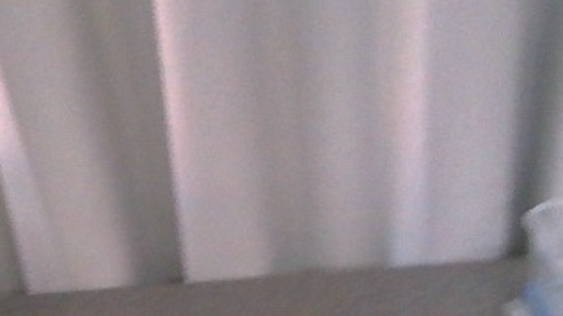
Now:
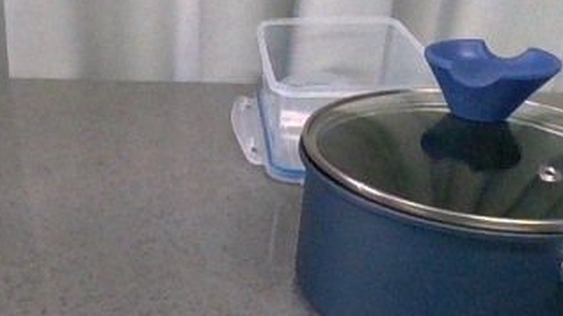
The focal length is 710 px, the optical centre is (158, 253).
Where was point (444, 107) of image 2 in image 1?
out of view
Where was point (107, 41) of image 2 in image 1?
[304, 228]
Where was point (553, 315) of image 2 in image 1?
out of view
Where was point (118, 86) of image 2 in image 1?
[327, 285]
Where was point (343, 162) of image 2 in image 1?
out of view
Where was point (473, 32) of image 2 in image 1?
out of view
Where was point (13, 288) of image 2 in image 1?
out of view
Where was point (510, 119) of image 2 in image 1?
out of view
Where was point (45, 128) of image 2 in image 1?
out of view
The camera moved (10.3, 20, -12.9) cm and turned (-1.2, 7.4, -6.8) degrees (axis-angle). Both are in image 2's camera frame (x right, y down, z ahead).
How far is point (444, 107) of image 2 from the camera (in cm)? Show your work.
Match in image 1: out of view, so can't triangulate
Depth ~ 40.1 cm
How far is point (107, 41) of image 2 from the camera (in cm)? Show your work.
Match in image 1: (304, 228)
Lens distortion: small
Corrected for the turn = (304, 228) rotated by (1.2, -7.4, 6.8) degrees = (213, 225)
Parallax in y = 225 - 41 = 184 px
Pixels from centre = 225 - 253 = -28 px
Depth = (focal length * move down - pixels from centre * move ahead) / parallax = (710 * 20 - (-28) * (-12.9)) / 184 = (14200 - 361.2) / 184 = 13838.8 / 184 = 75.2 cm
